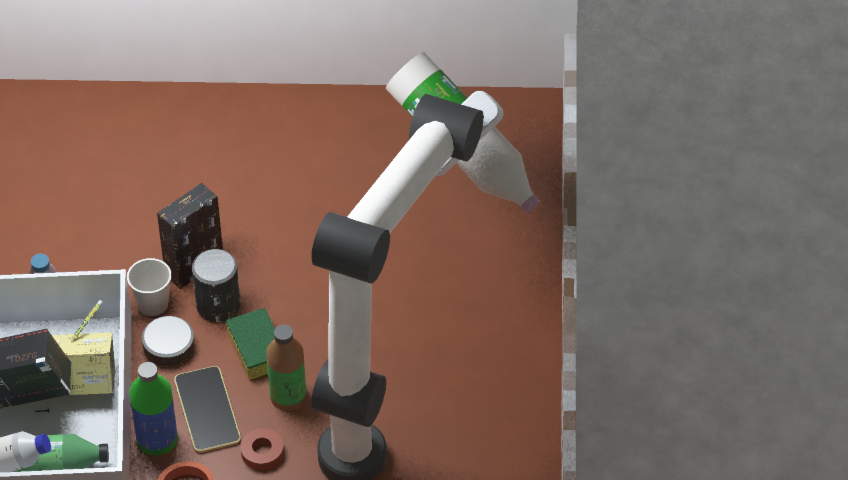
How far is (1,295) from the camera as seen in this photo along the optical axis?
497.9 cm

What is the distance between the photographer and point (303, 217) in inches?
203.70

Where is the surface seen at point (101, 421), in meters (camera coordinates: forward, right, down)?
(4.906, -0.523, 0.294)

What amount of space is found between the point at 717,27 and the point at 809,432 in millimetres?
1074

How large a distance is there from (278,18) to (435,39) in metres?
0.28

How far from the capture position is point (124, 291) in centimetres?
492.5

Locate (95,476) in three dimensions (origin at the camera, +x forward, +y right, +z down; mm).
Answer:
(4710, -511, 368)

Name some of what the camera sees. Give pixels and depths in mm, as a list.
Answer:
- sponge [252, 340]: 4963 mm
- cup [150, 285]: 5061 mm

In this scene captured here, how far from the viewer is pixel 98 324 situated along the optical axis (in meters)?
5.03

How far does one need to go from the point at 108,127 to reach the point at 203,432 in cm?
69.1

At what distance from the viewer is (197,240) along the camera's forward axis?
197.87 inches

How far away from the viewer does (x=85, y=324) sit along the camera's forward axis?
4917 millimetres

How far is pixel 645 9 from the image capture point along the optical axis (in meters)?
6.56

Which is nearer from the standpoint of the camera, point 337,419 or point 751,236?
point 337,419

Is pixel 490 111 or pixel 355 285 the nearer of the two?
pixel 355 285

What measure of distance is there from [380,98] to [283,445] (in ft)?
2.50

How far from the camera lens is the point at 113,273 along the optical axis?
4.95 metres
